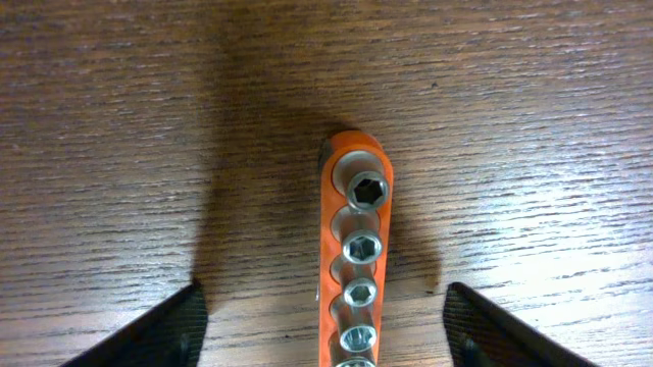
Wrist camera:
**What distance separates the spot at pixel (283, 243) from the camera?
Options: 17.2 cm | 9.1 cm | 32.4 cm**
9.1 cm

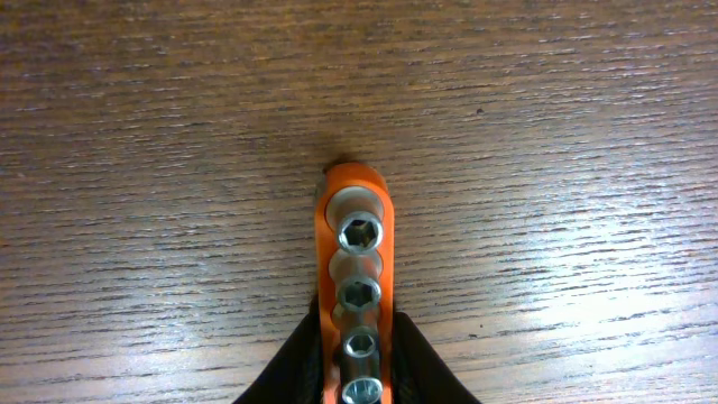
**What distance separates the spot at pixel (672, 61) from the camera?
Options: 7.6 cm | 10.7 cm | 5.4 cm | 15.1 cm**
7.6 cm

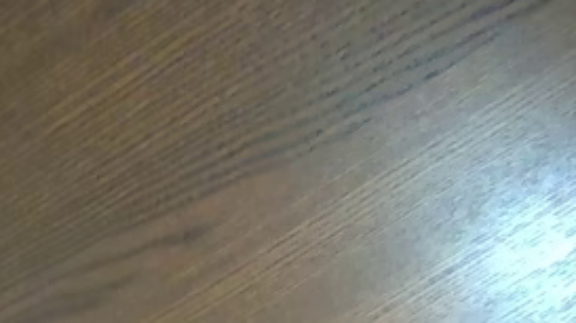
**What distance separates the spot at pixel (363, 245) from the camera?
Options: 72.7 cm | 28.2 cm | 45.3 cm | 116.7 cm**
28.2 cm

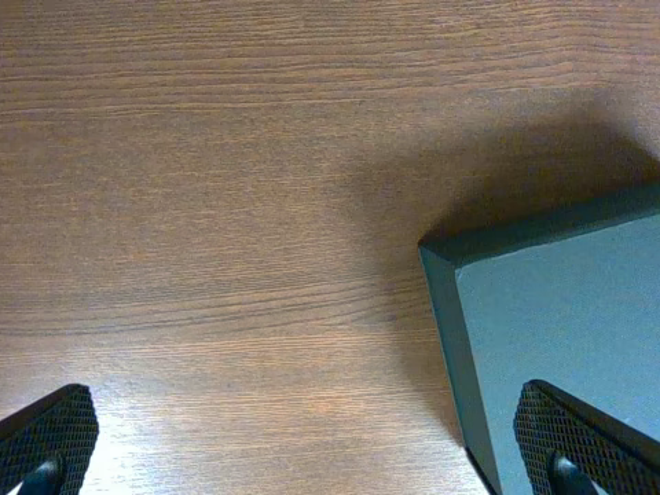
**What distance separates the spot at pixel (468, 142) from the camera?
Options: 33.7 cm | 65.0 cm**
33.7 cm

